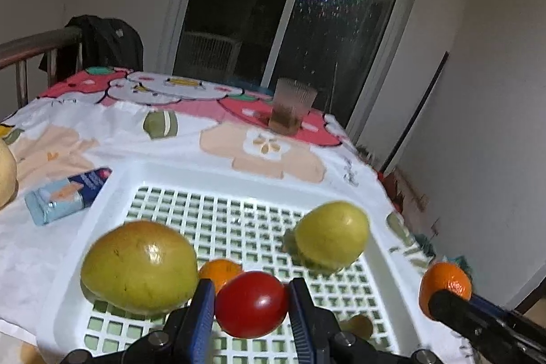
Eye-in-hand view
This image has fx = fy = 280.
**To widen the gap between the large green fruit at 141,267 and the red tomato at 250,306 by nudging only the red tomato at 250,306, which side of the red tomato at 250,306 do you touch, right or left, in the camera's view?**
left

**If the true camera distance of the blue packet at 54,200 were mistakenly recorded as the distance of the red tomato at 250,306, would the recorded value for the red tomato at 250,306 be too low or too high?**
too high

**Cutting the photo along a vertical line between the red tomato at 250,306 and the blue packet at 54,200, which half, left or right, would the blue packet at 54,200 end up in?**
left

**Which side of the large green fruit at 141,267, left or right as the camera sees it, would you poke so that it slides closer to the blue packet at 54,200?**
right

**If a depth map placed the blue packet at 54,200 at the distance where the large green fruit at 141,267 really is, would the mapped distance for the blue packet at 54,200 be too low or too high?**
too low

